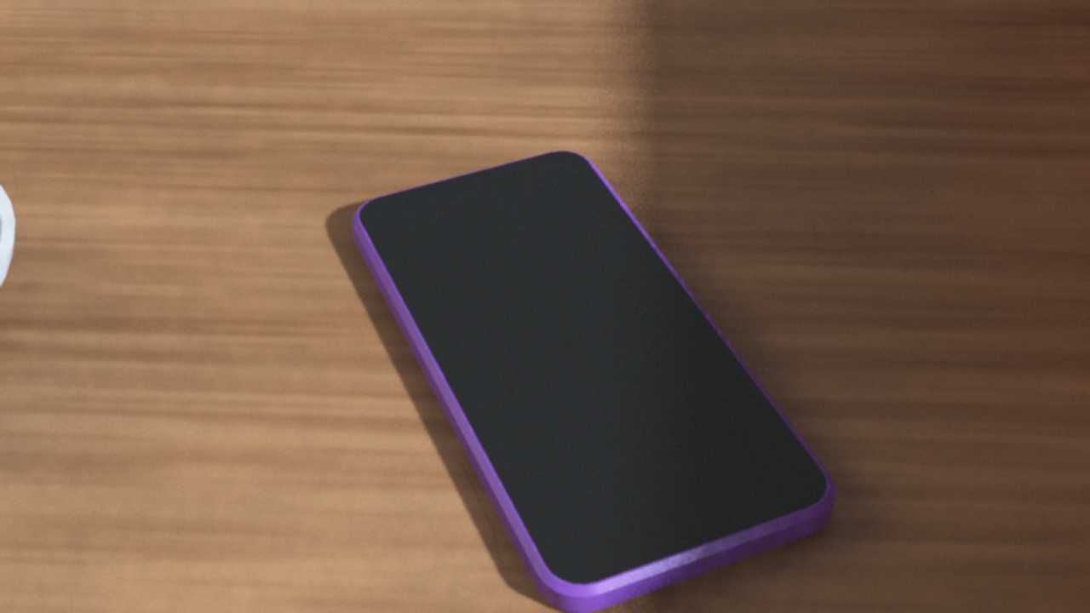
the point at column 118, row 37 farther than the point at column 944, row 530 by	15.1 centimetres.
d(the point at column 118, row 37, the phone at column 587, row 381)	21.8 centimetres.
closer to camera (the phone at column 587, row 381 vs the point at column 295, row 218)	The phone at column 587, row 381.
